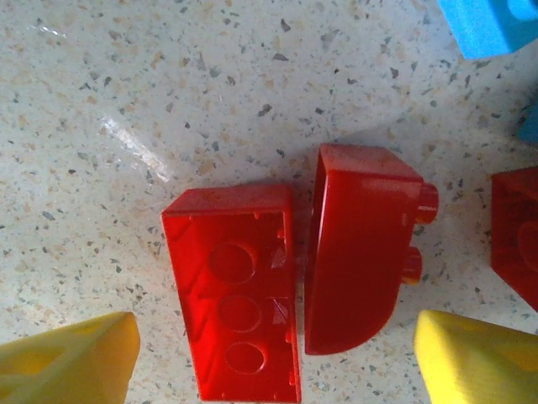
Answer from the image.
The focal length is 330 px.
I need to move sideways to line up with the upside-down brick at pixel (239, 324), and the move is 1.0 centimeters to the left.
